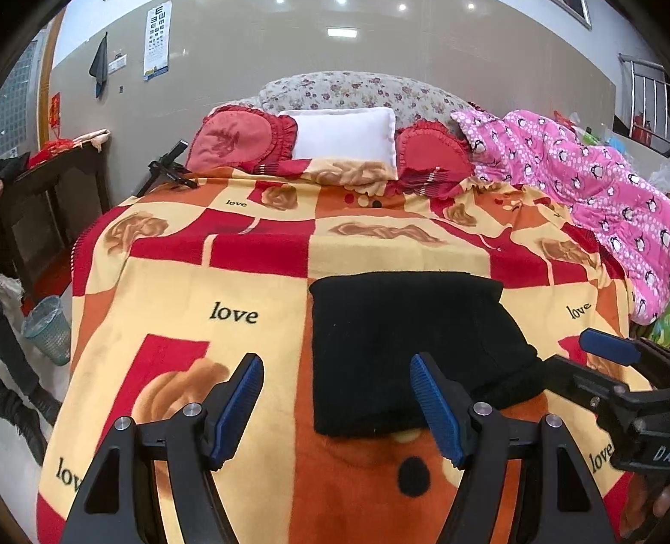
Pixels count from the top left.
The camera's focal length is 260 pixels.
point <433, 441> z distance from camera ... 167 mm
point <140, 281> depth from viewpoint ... 271 mm
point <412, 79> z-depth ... 801 mm
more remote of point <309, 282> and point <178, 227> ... point <178, 227>
